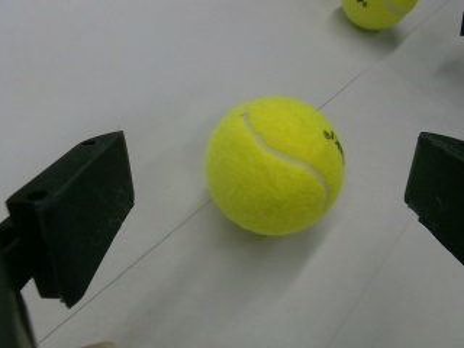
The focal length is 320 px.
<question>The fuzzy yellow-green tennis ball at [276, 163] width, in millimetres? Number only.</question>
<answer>60</answer>
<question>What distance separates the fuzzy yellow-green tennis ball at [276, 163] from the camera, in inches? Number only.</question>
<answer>4.8</answer>
